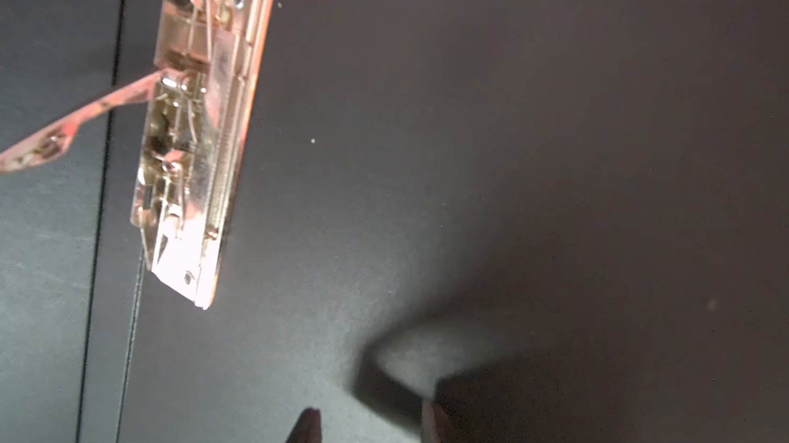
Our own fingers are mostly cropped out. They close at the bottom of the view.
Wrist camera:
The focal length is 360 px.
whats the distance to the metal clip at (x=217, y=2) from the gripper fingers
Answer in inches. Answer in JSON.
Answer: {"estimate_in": 4.7}
